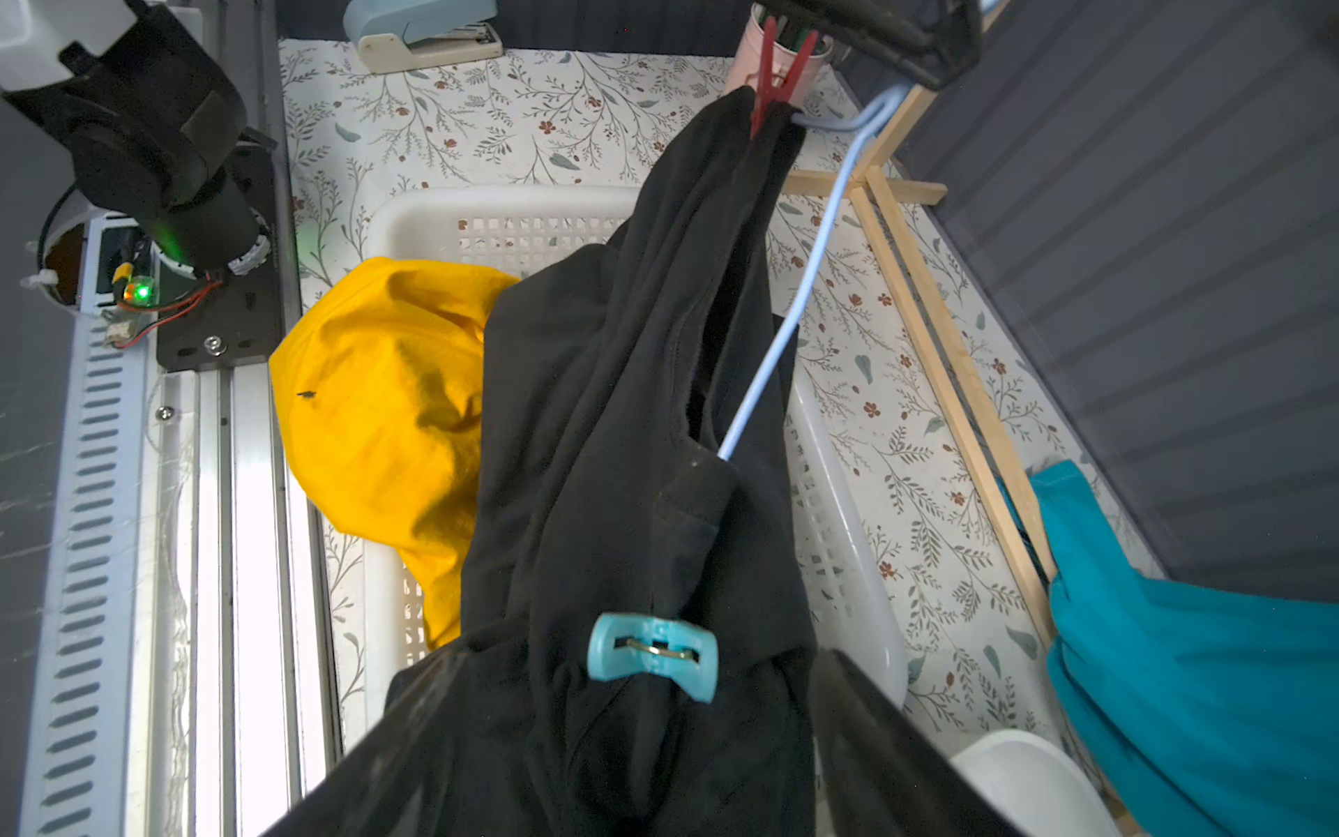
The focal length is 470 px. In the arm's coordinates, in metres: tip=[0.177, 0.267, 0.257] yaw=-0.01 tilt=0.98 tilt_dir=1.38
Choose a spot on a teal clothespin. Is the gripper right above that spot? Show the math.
Teal clothespin: pixel (639, 643)
Where the gripper would land: (613, 678)
Gap right in the picture ≈ 0.007 m
Gap up in the picture ≈ 0.009 m
Picture right, in the arm's axes = (cos(yaw), sin(yaw)) = (cos(-0.01), sin(-0.01)) = (1.000, -0.010)
Picture up, in the arm's axes = (-sin(yaw), cos(yaw)) = (0.010, 1.000)
Move = gap right * picture right + gap up * picture up = 0.007 * (1.000, -0.010) + 0.009 * (0.010, 1.000) = (0.007, 0.009) m
Goal = tip + move = (0.177, 0.267) + (0.007, 0.009) = (0.184, 0.276) m
Length of the move = sqrt(0.007^2 + 0.009^2) = 0.011 m
Lined up (within 0.02 m)? 0.011 < 0.02, so yes
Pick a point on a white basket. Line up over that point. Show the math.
White basket: pixel (509, 228)
Where the gripper would land: (613, 678)
Gap right in the picture ≈ -0.067 m
Gap up in the picture ≈ 0.263 m
Picture right, in the arm's axes = (cos(yaw), sin(yaw)) = (cos(-0.01), sin(-0.01)) = (1.000, -0.010)
Picture up, in the arm's axes = (-sin(yaw), cos(yaw)) = (0.010, 1.000)
Move = gap right * picture right + gap up * picture up = -0.067 * (1.000, -0.010) + 0.263 * (0.010, 1.000) = (-0.064, 0.264) m
Goal = tip + move = (0.177, 0.267) + (-0.064, 0.264) = (0.113, 0.531) m
Length of the move = sqrt((-0.064)^2 + 0.264^2) = 0.272 m
Lined up before the move (within 0.02 m)? 0.272 >= 0.02, so no
